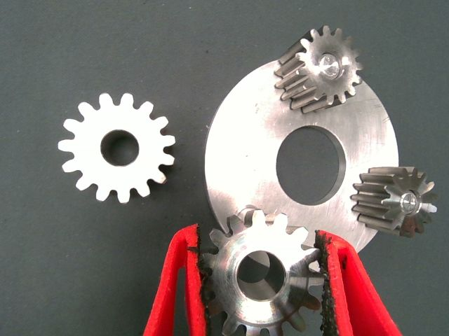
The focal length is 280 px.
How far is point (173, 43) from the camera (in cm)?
16.1
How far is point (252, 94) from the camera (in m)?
0.164
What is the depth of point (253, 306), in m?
0.084
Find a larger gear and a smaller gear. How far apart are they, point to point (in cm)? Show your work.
Larger gear: at (267, 302), depth ≈ 8.5 cm
Smaller gear: at (113, 119), depth ≈ 12.4 cm
Offset in the image plane ≈ 9.2 cm
Depth offset = 12.4 − 8.5 = 3.9 cm
Straight-line distance = √(offset in the image plane² + depth offset²) = √(9.2² + 3.9²) = 10.0 cm
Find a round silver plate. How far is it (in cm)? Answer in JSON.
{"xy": [251, 125], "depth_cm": 16.5}
